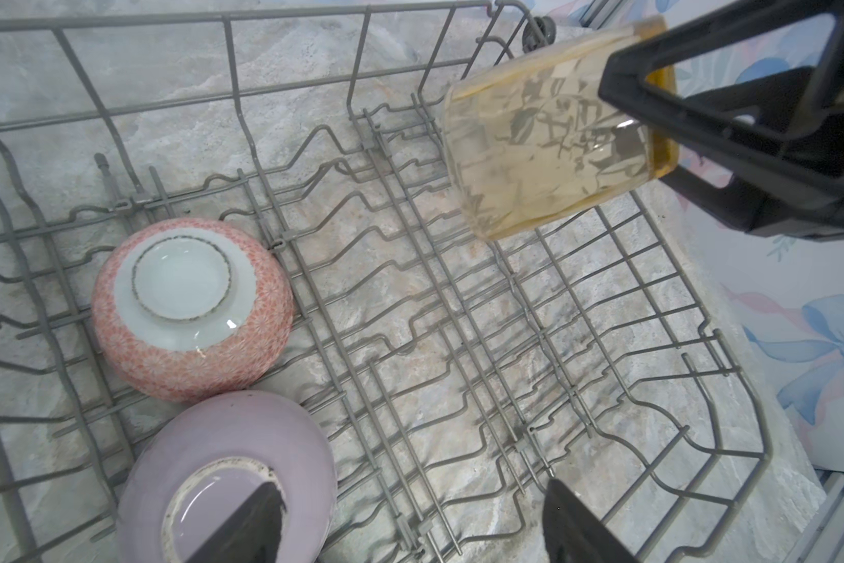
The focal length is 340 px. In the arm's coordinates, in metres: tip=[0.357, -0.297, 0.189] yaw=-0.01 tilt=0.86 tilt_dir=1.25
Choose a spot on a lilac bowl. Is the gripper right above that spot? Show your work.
Lilac bowl: at (226, 492)
Spot straight below the gripper: (337, 464)
Offset right in the image ~ -0.056 m
Offset up in the image ~ -0.008 m
Image right, in the arm's axes = (cos(yaw), sin(yaw)) = (cos(-0.01), sin(-0.01)) = (1.000, -0.010)
Image up, in the arm's axes = (-sin(yaw), cos(yaw)) = (0.010, 1.000)
Move = offset right * image right + offset up * image up = -0.056 * (1.000, -0.010) + (-0.008) * (0.010, 1.000) = (-0.056, -0.007) m
New position = tip + move = (0.357, -0.297) + (-0.056, -0.007) = (0.301, -0.304) m
Length of the move = sqrt((-0.056)**2 + (-0.007)**2) = 0.056 m
Lined up (within 0.02 m)? 0.056 >= 0.02, so no
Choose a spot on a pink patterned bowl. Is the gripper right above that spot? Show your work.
Pink patterned bowl: at (189, 310)
Spot straight below the gripper: (337, 464)
Offset right in the image ~ -0.087 m
Offset up in the image ~ 0.074 m
Image right, in the arm's axes = (cos(yaw), sin(yaw)) = (cos(-0.01), sin(-0.01)) = (1.000, -0.010)
Image up, in the arm's axes = (-sin(yaw), cos(yaw)) = (0.010, 1.000)
Move = offset right * image right + offset up * image up = -0.087 * (1.000, -0.010) + 0.074 * (0.010, 1.000) = (-0.086, 0.075) m
New position = tip + move = (0.357, -0.297) + (-0.086, 0.075) = (0.271, -0.222) m
Length of the move = sqrt((-0.086)**2 + 0.075**2) = 0.114 m
Lined up (within 0.02 m)? 0.114 >= 0.02, so no
